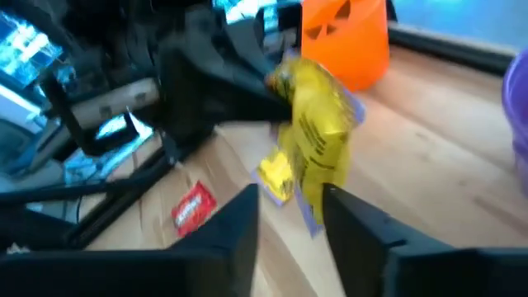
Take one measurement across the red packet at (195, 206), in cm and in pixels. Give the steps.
Physical size: about 7.6 cm
Endpoints: (176, 227), (209, 192)
Size in pixels = sqrt((209 - 176)^2 + (227 - 192)^2) = 48 px
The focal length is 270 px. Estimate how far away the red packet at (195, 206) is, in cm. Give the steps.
Distance = focal length * physical size / size in pixels = 270 * 7.6 / 48 = 42.8 cm
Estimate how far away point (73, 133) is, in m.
0.14
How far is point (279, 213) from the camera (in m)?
0.36
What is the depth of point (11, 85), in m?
2.56
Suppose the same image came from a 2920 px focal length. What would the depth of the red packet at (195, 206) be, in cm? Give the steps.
Distance = focal length * physical size / size in pixels = 2920 * 7.6 / 48 = 462.3 cm
